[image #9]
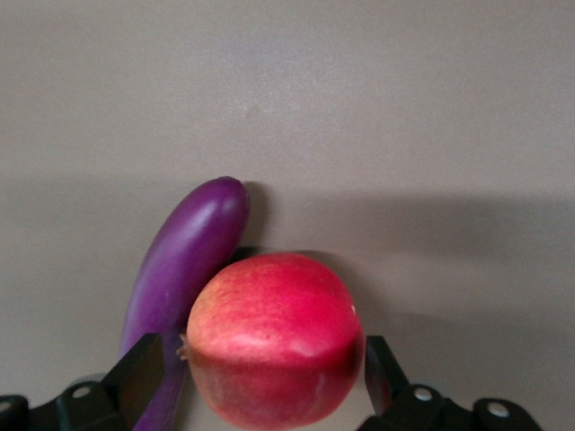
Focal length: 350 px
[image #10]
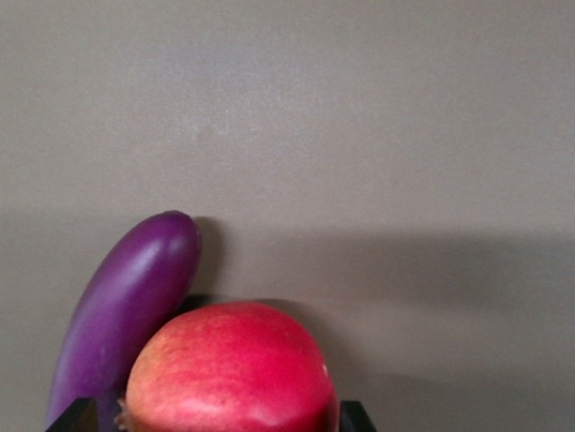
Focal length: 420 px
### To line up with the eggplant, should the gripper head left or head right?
left

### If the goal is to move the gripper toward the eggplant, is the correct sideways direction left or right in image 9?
left

